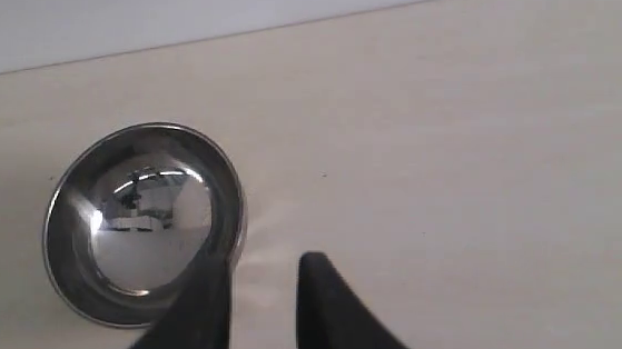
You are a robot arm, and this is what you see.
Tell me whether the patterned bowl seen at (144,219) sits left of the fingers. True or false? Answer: True.
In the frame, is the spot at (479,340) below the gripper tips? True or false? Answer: True.
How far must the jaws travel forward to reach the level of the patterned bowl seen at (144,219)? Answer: ~237mm.
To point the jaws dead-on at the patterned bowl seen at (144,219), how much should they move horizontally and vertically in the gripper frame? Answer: Left by 80mm, down by 105mm.
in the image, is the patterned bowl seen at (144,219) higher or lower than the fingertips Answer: Higher.
